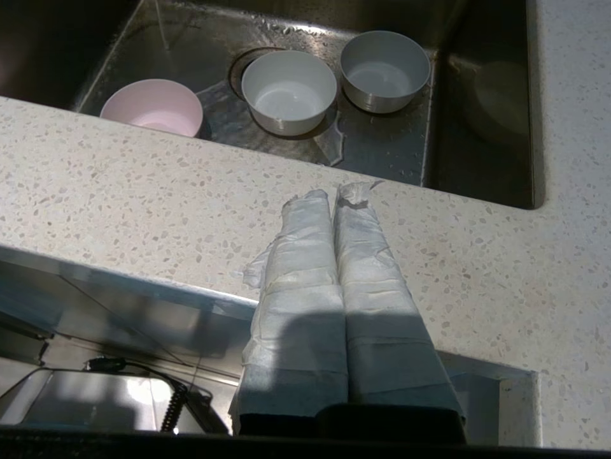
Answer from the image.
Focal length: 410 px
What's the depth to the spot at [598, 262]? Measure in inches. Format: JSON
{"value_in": 9.5}

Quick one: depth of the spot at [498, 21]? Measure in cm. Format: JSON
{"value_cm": 42.8}

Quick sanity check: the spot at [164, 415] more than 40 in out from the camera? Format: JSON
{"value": false}

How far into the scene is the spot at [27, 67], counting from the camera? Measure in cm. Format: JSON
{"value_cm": 44.9}

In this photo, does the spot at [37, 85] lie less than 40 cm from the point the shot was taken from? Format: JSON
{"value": false}

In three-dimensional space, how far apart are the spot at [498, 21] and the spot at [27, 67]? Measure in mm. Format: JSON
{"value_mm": 510}

